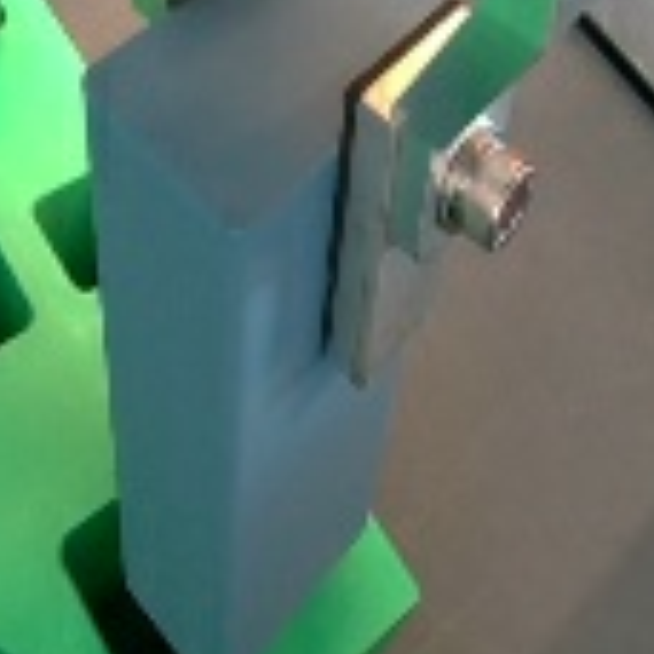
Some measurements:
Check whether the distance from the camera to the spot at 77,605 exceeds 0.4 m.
no
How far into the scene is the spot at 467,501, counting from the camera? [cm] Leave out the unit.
29.2
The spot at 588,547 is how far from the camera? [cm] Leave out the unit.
29.6
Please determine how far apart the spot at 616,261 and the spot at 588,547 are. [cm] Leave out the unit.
10.0
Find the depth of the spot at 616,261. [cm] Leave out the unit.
36.0
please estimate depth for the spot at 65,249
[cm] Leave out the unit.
26.0
